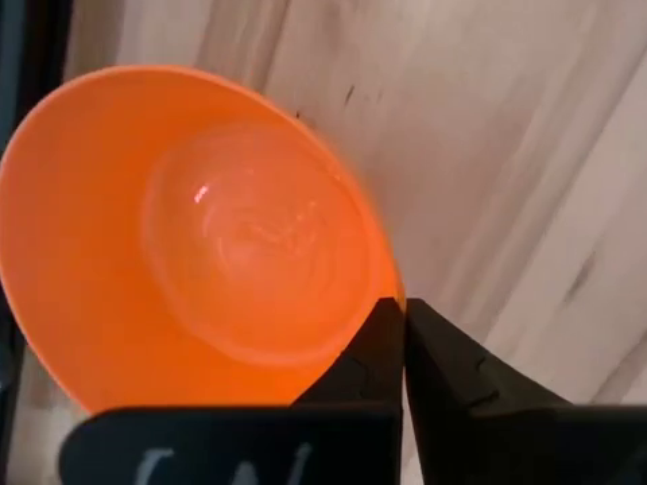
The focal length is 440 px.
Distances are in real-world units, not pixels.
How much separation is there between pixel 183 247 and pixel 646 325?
0.18 meters

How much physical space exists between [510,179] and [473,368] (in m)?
0.10

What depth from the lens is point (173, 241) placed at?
0.542 feet

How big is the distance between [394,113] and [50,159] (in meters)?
0.10

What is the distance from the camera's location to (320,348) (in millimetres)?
158

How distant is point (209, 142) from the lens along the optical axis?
0.15m

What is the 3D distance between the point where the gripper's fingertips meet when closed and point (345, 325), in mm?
46

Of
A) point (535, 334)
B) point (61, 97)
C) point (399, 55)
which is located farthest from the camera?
point (535, 334)

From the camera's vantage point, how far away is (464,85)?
14.2cm

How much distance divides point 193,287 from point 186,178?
0.134ft

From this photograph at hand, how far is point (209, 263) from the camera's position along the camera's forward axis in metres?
0.17

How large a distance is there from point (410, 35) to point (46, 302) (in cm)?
14.3

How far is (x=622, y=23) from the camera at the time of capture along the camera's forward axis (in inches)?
5.15

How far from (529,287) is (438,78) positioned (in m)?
0.09

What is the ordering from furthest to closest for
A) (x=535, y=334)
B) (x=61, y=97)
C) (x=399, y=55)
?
1. (x=535, y=334)
2. (x=399, y=55)
3. (x=61, y=97)

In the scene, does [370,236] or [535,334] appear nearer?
[370,236]

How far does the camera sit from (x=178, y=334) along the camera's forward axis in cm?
16.6

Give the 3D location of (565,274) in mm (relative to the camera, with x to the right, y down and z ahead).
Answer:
(93, 12, 160)

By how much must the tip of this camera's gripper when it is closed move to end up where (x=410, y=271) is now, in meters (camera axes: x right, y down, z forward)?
(0.013, -0.009, 0.058)

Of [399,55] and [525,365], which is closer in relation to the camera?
[399,55]

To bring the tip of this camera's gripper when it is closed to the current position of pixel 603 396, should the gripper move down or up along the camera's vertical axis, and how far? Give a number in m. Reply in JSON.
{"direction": "down", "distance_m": 0.046}

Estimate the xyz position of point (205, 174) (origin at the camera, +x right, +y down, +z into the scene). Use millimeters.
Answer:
(-40, -23, 154)

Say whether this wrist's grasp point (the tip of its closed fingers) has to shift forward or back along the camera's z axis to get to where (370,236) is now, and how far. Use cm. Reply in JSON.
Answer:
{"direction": "forward", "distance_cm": 3.0}

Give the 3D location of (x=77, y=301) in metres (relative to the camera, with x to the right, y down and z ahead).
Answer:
(-0.081, 0.019, 0.151)

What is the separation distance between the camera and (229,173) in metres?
0.15

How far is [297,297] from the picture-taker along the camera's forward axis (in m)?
0.16

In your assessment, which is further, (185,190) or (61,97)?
(185,190)
